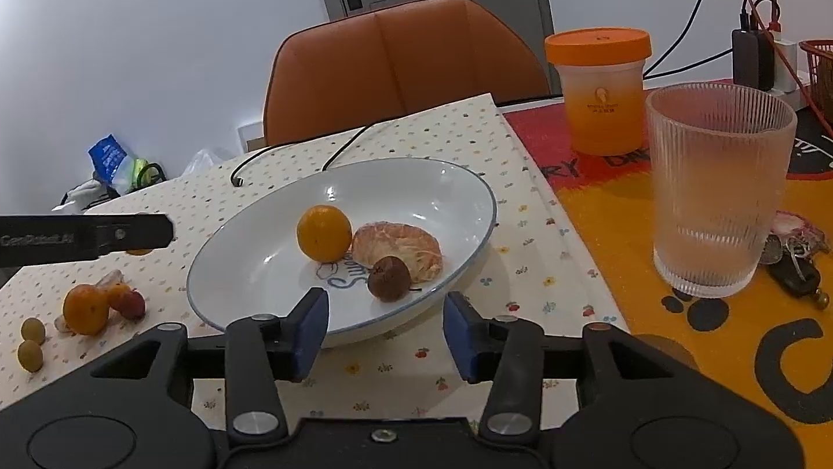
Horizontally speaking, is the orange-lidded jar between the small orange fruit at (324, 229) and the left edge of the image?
No.

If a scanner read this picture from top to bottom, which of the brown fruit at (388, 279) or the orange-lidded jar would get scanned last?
The brown fruit.

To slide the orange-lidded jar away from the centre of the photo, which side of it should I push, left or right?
Left.

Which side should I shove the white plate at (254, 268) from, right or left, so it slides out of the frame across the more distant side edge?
Left.

